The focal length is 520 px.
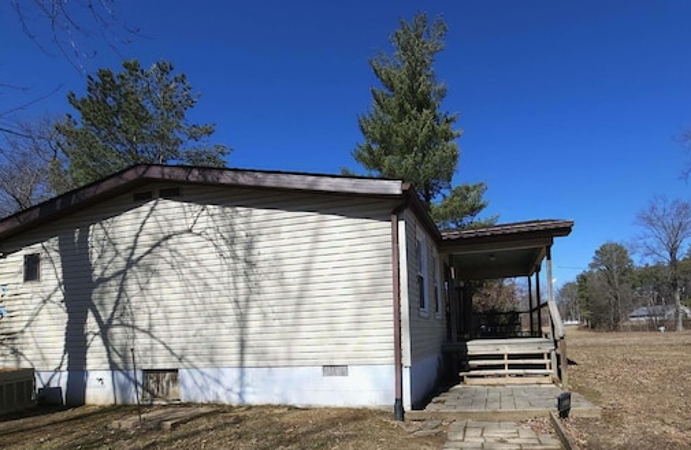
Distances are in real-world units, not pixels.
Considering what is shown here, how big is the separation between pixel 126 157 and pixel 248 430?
1927 cm

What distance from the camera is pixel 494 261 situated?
15224 millimetres

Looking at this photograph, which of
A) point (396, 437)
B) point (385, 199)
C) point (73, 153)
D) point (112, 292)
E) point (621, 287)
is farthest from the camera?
point (621, 287)

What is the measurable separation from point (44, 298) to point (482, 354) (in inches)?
330

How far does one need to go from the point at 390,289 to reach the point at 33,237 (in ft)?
23.2

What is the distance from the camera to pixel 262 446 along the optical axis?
19.2 ft

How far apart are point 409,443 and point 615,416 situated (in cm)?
310

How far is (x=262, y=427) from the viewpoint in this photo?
680 cm

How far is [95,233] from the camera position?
9729mm

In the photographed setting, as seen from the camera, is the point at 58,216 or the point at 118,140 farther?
the point at 118,140

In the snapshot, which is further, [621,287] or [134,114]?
[621,287]

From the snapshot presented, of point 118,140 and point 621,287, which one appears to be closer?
point 118,140

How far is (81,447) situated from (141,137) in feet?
62.6

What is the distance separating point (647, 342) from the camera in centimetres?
2365

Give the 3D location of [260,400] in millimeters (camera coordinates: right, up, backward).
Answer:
(-1322, -2753, -8215)

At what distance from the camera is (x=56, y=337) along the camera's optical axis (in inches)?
385

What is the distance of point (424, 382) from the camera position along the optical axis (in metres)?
8.58

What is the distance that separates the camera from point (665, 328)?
149 ft

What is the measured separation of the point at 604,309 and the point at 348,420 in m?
55.9

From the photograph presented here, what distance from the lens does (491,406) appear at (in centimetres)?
726

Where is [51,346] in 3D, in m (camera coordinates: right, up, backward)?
(-5.34, -2.23, -9.81)

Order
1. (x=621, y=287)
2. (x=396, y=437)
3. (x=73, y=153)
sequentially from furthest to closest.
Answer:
(x=621, y=287)
(x=73, y=153)
(x=396, y=437)

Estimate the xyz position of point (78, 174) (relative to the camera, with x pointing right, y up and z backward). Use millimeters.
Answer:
(-10952, 2069, -22333)
